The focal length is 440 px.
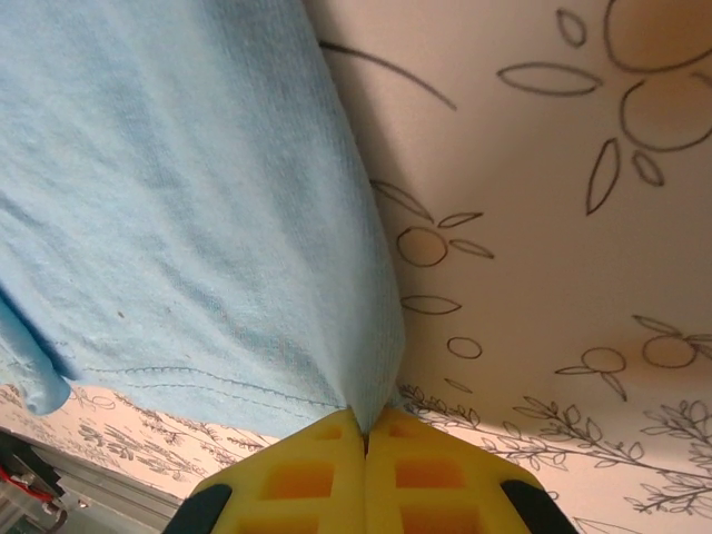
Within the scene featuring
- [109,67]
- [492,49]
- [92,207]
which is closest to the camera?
[492,49]

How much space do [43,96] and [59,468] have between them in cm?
36.8

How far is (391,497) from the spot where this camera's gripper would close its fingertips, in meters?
0.04

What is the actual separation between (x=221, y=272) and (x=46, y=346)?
0.11 meters

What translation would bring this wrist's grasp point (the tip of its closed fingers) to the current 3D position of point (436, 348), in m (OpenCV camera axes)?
(0.014, -0.020, -0.008)

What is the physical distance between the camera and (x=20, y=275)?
0.13 meters

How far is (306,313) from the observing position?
3.47 inches

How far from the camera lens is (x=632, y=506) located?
8.8 centimetres

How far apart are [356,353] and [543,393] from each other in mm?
36

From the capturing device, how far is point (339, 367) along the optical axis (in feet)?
0.29

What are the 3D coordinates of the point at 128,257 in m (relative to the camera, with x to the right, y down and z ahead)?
(-0.055, -0.002, 0.103)

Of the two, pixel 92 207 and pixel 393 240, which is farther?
pixel 92 207

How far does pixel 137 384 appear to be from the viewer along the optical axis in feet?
0.46

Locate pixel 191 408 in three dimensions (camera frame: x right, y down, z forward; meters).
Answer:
(-0.053, 0.045, 0.136)

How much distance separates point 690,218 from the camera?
5.3 cm

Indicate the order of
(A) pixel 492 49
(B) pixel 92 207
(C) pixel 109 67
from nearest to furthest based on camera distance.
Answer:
1. (A) pixel 492 49
2. (C) pixel 109 67
3. (B) pixel 92 207

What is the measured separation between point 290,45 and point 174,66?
21mm

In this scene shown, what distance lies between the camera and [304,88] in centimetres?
6.1

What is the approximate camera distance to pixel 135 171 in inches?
3.35

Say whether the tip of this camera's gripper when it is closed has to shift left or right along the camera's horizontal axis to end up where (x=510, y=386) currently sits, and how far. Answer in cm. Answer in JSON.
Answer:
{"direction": "right", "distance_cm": 2.8}

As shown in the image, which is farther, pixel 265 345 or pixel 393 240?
pixel 265 345

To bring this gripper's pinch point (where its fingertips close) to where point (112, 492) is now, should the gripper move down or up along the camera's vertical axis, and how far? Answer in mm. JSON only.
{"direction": "down", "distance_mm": 124}

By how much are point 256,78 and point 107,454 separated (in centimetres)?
26.6

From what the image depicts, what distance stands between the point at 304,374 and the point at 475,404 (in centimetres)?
3.8

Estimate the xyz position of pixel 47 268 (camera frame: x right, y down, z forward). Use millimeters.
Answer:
(-88, 1, 122)

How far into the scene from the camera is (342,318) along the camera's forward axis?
0.273 feet

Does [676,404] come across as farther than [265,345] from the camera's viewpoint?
No
